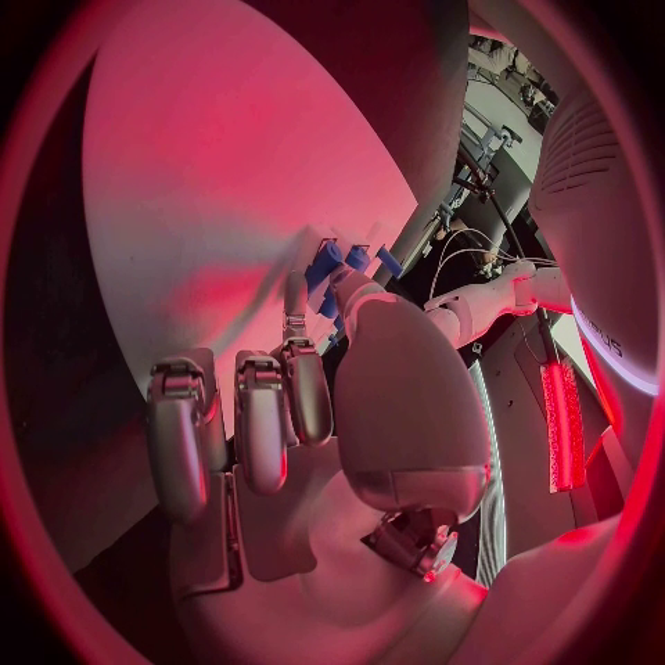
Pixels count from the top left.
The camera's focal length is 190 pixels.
What is the depth separation between the spot at [359, 243] and the spot at [484, 345], the farther of the two (cm)? Use a full sentence.
Behind the spot at [359, 243], at a greater camera distance, sits the spot at [484, 345], by 204.1 cm.
What is the depth value of the spot at [229, 334] (cm)? Use a full sentence.
In camera coordinates, the spot at [229, 334] has a depth of 11.7 cm.
dist the spot at [452, 331] to the spot at [420, 172] (cm)? Use a full sentence.
The distance from the spot at [452, 331] to the spot at [420, 172] is 26.2 cm.
Find the real distance, not the image one, between the spot at [353, 147] and the spot at [359, 243]. I need it in cm. Use a full sentence.
The real-world distance between the spot at [353, 147] and the spot at [359, 243] is approximately 6.4 cm.
In this picture, how far from the camera is the spot at [420, 172] (cm)? Use a full sentence.
The z-distance from the camera to the spot at [420, 172] is 20.3 cm.
